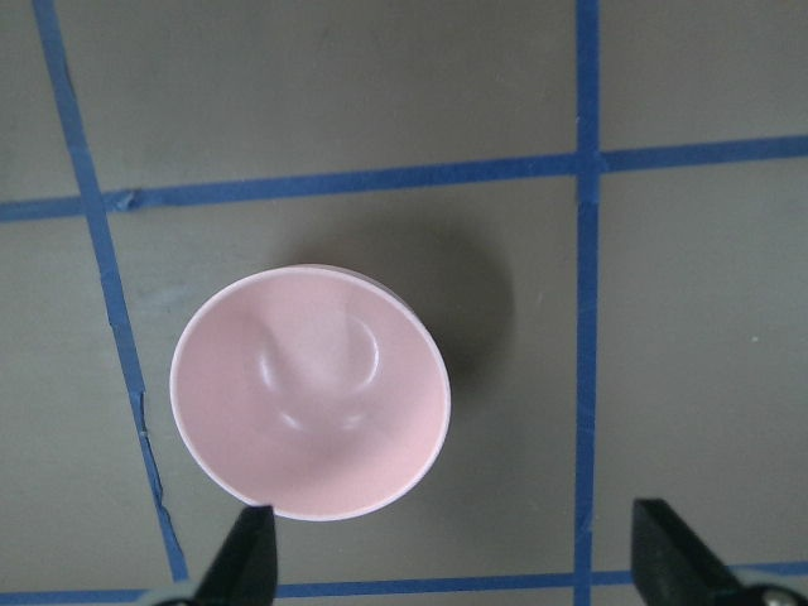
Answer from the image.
remaining stroke from the fingertips to the bowl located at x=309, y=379: 143 mm
gripper-frame in-plane TCP move to the bowl: Left: 63 mm, up: 4 mm
